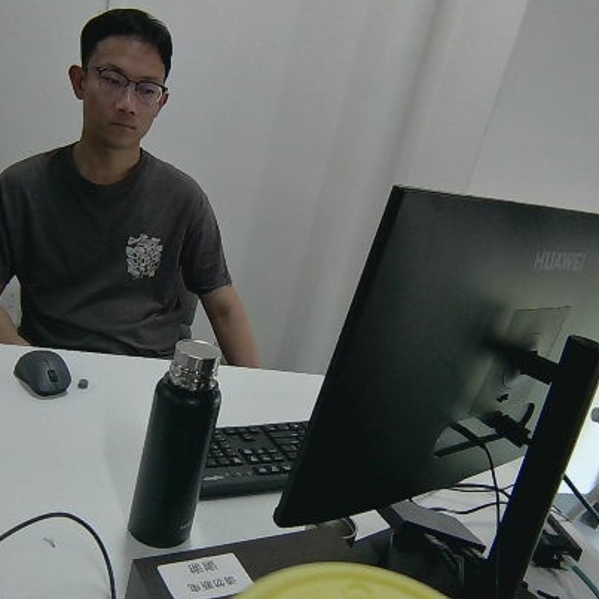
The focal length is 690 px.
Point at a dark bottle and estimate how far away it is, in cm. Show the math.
Pixel: (186, 403)
Endpoints: (146, 437), (207, 450)
Size in the image = √((207 - 146)² + (450 - 437)²) = 62 px
Physical size ≈ 6.5 cm
Depth = focal length · physical size / size in the image = 690 · 6.5 / 62 = 72.3 cm
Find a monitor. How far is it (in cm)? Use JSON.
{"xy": [477, 287], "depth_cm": 60.8}
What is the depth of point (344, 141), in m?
2.40
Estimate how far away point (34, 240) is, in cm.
141.4
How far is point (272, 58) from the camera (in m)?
2.28
